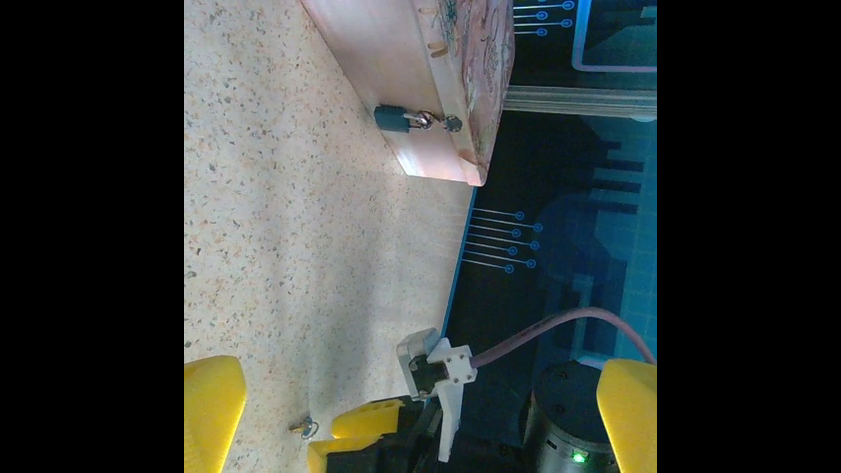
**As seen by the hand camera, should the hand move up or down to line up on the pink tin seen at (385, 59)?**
up

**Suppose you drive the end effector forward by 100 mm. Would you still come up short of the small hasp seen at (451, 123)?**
yes

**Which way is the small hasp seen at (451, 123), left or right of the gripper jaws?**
right

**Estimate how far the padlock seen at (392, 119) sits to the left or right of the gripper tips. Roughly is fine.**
left 23 mm

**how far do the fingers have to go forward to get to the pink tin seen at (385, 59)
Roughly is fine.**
211 mm

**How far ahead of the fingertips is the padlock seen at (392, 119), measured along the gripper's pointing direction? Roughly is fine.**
246 mm

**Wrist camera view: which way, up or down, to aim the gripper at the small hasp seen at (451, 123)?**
up

